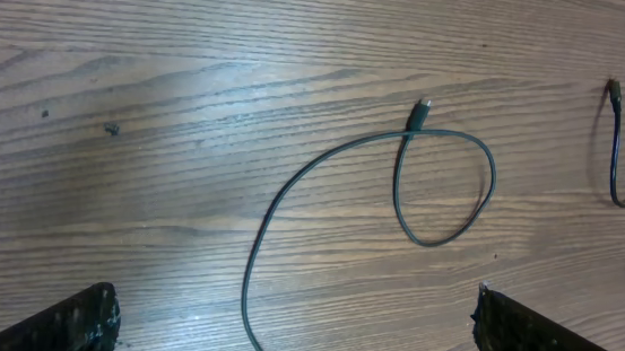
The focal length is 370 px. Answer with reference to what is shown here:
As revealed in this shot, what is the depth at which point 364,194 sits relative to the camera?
1.102 feet

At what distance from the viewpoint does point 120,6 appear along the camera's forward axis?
0.250 metres

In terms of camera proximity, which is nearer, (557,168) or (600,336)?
(557,168)

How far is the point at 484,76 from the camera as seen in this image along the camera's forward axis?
364 millimetres

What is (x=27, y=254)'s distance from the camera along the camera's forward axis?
0.250 m

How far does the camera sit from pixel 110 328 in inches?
3.53

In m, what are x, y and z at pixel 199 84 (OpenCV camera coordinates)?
(-0.085, -0.069, 0.274)

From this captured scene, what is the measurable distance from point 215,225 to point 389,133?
171 mm

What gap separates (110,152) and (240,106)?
100mm

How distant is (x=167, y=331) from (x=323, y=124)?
212mm

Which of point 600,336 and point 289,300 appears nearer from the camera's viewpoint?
point 289,300

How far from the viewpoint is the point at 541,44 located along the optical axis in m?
0.384

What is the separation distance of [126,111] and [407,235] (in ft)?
0.877

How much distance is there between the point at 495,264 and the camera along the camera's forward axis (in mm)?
403

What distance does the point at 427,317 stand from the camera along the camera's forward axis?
38.2 centimetres

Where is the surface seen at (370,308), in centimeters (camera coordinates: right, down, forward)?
(5.5, 12.9, 35.5)

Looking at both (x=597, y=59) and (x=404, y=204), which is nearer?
(x=404, y=204)

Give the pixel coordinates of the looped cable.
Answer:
(444, 187)
